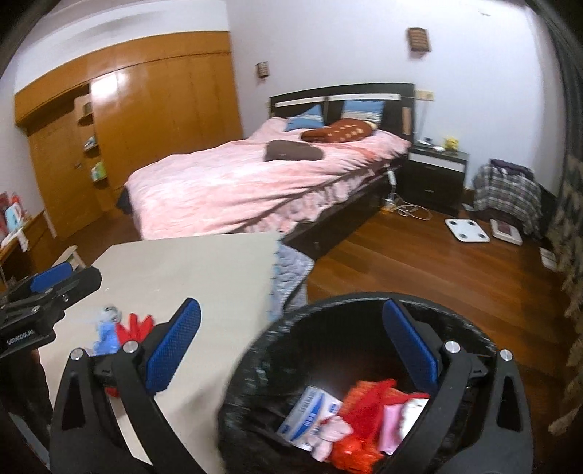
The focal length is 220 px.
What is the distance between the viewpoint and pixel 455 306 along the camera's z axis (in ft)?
2.52

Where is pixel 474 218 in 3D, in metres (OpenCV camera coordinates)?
(1.433, -0.165, 1.323)

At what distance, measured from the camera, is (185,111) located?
260.0 cm

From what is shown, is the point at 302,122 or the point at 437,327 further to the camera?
the point at 302,122

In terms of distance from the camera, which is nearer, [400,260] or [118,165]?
[400,260]

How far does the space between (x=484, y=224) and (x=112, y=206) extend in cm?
424.3

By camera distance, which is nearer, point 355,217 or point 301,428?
point 301,428

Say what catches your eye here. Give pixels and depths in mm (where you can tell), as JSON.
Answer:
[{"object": "pink mask", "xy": [390, 423]}, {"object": "white-blue box", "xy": [310, 412], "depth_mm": 257}, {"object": "black bin", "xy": [240, 393], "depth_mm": 173}]

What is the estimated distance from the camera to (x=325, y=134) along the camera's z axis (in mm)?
1445

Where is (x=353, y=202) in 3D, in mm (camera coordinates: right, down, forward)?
(352, -210, 1250)

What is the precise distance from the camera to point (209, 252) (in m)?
0.47

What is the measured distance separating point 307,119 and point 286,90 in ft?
2.37

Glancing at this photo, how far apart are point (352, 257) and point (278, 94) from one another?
2.46 m

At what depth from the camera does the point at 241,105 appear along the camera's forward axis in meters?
3.11

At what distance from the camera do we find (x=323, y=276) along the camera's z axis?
3.538 ft

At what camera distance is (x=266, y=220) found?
87.3cm

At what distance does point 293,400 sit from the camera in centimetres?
26.5

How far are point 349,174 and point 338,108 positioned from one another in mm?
1251
